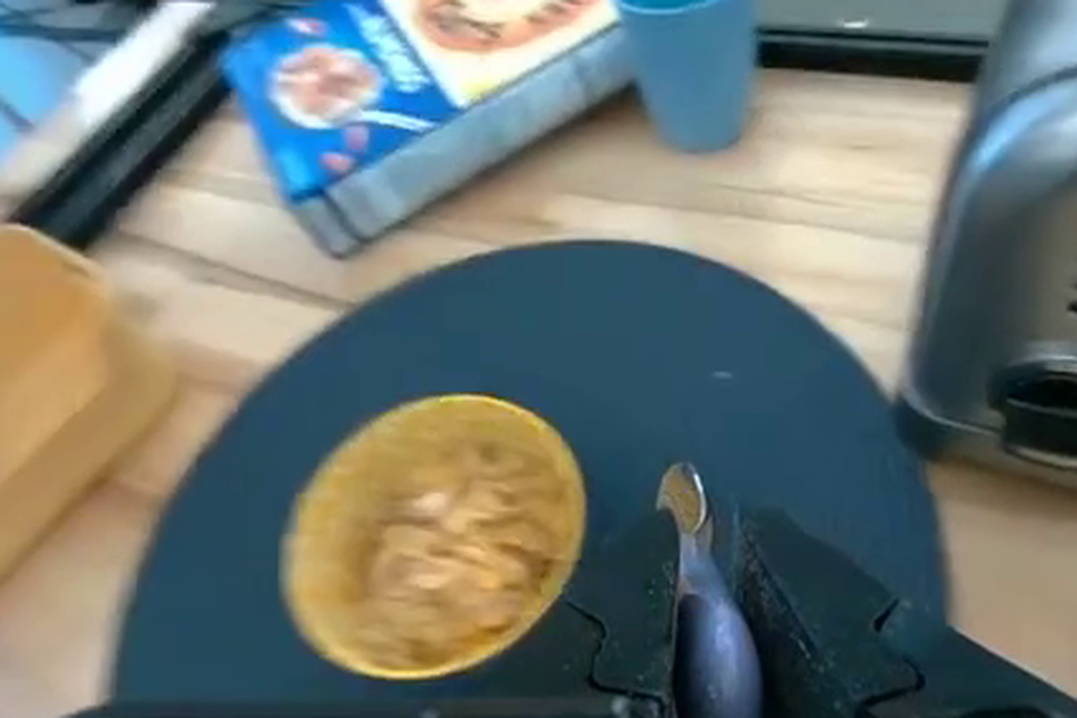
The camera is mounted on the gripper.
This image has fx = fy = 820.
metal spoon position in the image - (709, 635)
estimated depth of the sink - Sink not found
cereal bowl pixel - (436, 534)
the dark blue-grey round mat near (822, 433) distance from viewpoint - 37.0 centimetres
